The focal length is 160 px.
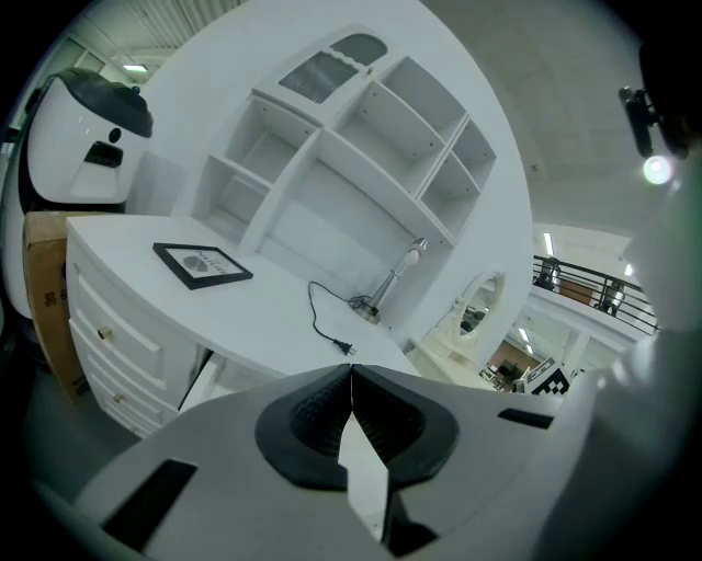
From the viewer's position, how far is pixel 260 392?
64 millimetres

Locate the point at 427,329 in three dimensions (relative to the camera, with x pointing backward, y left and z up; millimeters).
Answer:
(-1090, -546, -335)

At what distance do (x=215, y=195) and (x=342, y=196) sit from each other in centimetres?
54.7

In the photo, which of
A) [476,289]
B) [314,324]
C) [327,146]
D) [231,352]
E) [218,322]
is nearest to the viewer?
[231,352]

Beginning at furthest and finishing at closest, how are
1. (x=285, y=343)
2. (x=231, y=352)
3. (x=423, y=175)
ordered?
1. (x=423, y=175)
2. (x=285, y=343)
3. (x=231, y=352)

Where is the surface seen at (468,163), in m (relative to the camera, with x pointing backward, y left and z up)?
(-0.740, -0.711, 0.712)

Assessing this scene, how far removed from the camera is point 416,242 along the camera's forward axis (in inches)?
22.84

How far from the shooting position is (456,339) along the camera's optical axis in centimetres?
115.3

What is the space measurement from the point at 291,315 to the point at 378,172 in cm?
52.9

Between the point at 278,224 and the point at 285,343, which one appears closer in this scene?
the point at 285,343

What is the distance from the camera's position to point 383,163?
2.285 ft

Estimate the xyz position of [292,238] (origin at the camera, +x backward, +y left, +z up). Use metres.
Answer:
(-0.711, 0.261, 0.198)

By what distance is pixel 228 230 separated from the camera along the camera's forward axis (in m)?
0.608

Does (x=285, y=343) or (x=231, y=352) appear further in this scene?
(x=285, y=343)

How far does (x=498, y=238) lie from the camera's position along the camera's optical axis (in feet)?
3.365

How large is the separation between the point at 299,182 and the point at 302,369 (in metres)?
0.697

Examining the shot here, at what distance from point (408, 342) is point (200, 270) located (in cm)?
116.1

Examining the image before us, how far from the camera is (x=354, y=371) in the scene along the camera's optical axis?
0.096 meters

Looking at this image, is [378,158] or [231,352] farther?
[378,158]

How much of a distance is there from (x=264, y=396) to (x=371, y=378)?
5.5 centimetres

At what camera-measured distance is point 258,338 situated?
0.248 meters

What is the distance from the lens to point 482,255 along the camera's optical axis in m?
1.025

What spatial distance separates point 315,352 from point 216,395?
0.202 meters
